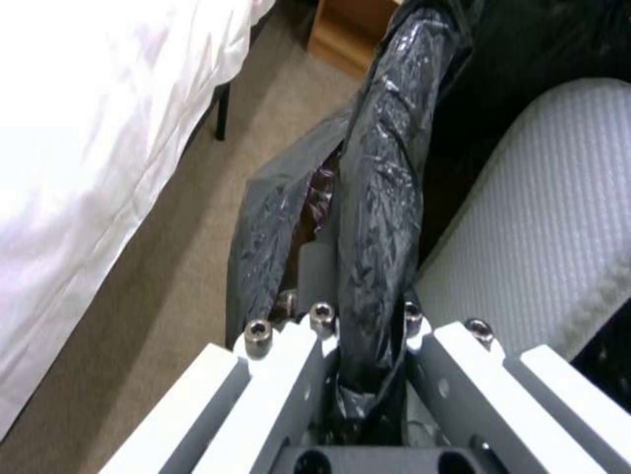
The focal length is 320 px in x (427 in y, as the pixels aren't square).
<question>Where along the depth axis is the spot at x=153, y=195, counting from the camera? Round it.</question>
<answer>approximately 37 centimeters</answer>
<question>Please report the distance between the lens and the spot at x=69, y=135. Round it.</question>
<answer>approximately 19 centimeters</answer>
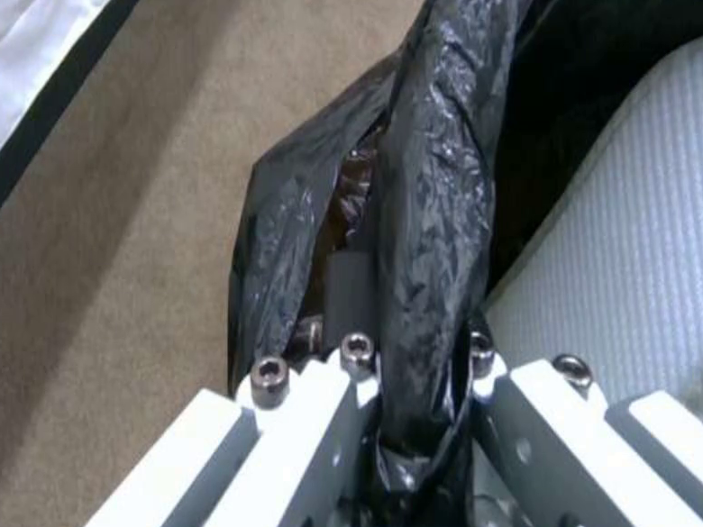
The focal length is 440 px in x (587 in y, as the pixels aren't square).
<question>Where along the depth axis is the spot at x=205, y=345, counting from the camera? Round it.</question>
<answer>approximately 55 centimeters</answer>
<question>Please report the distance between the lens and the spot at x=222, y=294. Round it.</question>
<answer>approximately 58 centimeters</answer>
